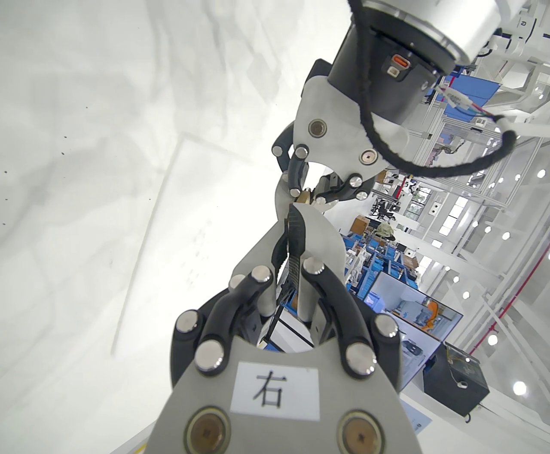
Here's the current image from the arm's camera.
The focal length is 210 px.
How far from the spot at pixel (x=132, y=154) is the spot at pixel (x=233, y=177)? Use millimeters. approximately 127 millimeters
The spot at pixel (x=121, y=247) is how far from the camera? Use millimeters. approximately 204 millimeters
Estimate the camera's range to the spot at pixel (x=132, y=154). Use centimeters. approximately 17.4 centimeters
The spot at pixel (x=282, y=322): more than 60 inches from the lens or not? yes
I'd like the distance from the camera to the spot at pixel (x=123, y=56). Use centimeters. approximately 13.8 centimeters
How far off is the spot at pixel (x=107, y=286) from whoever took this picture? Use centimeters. approximately 21.0 centimeters
